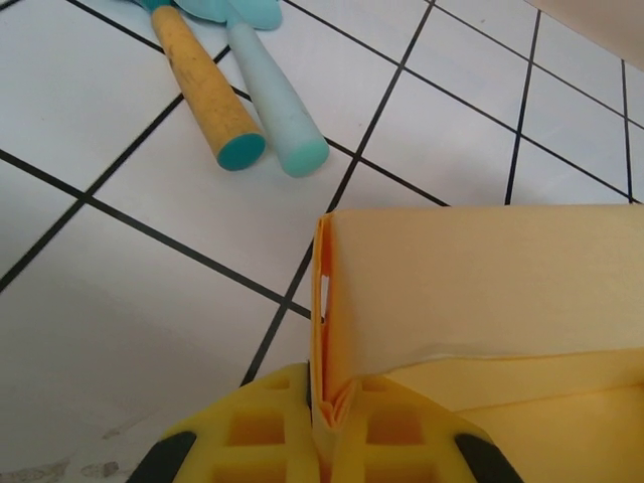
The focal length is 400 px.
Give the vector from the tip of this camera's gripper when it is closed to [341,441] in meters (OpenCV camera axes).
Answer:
(0.002, -0.004, -0.033)

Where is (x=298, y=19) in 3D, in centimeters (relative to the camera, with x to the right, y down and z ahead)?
(-1.5, -15.5, 27.3)

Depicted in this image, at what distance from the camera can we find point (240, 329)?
0.169 metres

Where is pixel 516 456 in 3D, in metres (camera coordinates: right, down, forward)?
(0.068, 0.073, 0.135)

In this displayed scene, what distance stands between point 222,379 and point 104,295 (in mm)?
58

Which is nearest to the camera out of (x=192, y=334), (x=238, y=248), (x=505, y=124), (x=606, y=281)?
(x=606, y=281)

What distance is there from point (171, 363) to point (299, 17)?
240mm

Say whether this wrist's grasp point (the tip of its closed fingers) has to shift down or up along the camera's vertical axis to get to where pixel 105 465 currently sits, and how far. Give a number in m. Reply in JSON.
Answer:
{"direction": "down", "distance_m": 0.042}

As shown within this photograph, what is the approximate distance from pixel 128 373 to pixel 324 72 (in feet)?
0.676

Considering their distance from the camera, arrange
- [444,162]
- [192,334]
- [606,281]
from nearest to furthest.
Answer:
[606,281] < [192,334] < [444,162]

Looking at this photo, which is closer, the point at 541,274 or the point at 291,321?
the point at 541,274

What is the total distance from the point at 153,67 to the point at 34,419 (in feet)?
0.577

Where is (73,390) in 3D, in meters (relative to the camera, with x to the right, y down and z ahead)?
(-0.088, 0.053, 0.141)

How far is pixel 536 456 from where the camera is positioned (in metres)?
0.135

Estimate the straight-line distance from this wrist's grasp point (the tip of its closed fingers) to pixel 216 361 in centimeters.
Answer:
8.0

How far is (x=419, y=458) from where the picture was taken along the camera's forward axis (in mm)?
57

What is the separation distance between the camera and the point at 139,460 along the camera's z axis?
138mm

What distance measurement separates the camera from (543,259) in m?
0.068

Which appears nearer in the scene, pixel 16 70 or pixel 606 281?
pixel 606 281

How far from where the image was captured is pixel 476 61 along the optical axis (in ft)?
1.041

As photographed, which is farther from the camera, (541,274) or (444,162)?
(444,162)

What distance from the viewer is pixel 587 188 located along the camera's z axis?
0.941 ft

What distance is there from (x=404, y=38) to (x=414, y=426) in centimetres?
30.3

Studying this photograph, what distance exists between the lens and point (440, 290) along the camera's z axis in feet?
0.208

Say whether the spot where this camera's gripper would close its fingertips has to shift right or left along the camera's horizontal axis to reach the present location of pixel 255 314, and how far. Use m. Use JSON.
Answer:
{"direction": "left", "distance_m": 0.030}

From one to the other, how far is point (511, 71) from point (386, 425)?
0.343 m

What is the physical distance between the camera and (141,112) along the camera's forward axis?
20.1 centimetres
